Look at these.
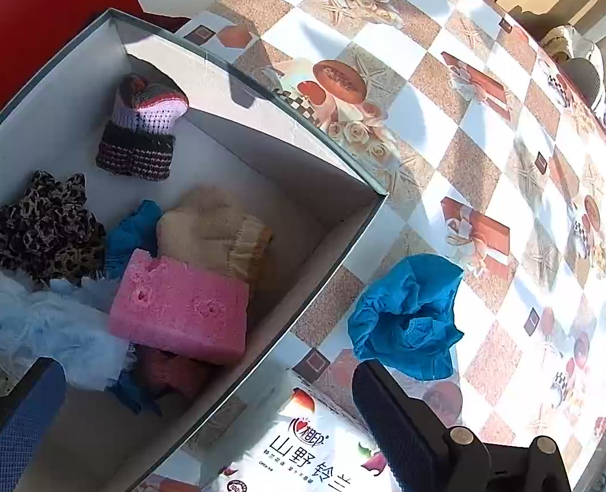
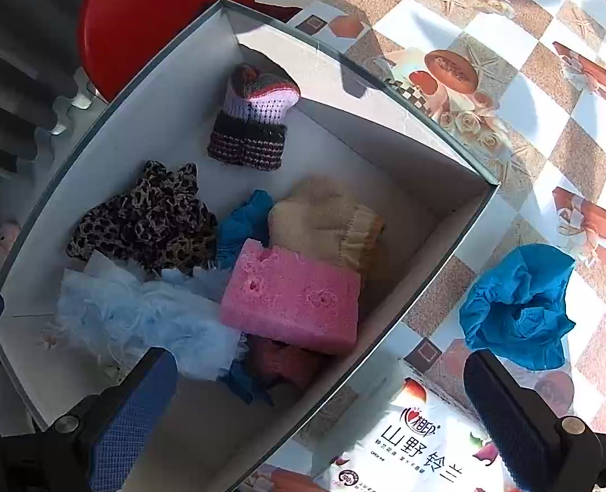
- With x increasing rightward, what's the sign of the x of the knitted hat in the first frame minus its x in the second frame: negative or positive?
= negative
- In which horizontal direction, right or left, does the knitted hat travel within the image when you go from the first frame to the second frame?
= right
